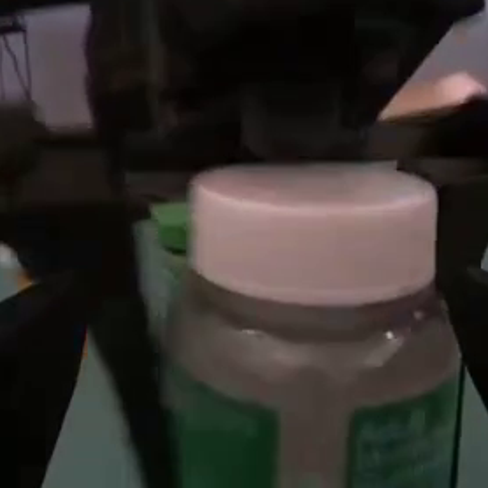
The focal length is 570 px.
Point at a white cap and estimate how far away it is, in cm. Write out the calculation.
Position in the image: (313, 234)
Edge pixels: (192, 234), (434, 234)
Size in the image = 434 - 192 = 242 px
Physical size: about 4.5 cm
Depth = focal length * physical size / size in the image = 570 * 4.5 / 242 = 10.6 cm
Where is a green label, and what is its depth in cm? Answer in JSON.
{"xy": [402, 434], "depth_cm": 10.2}
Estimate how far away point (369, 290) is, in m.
0.099
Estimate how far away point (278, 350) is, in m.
0.101
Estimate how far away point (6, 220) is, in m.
0.119
